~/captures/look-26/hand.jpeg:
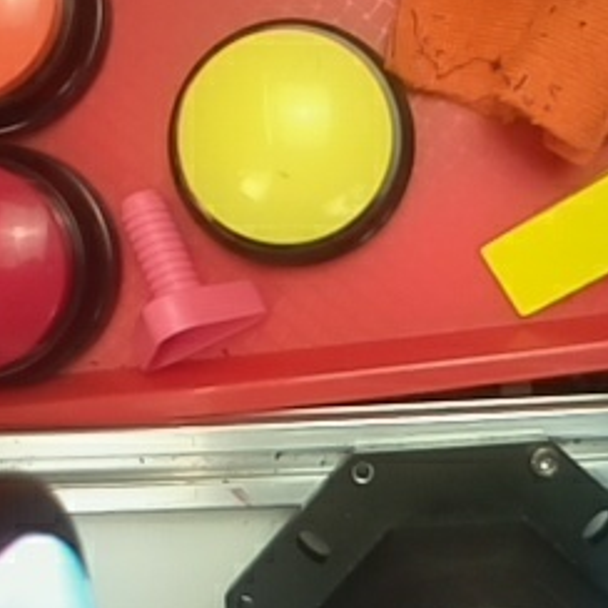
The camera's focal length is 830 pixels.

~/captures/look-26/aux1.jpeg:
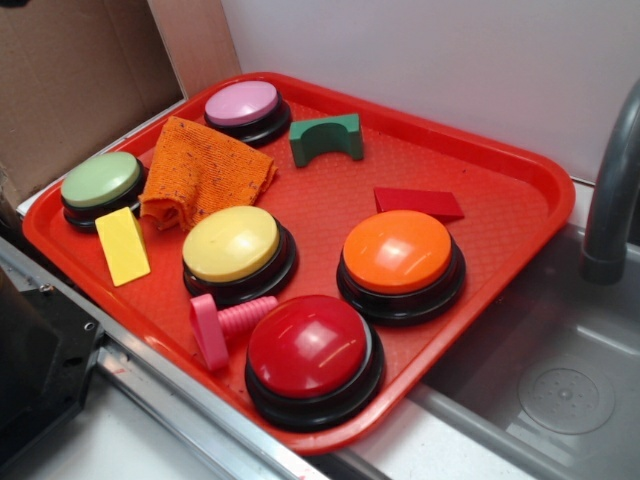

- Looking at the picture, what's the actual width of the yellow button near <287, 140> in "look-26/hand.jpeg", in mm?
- approx. 82 mm
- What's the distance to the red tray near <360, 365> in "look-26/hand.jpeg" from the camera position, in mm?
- approx. 290 mm
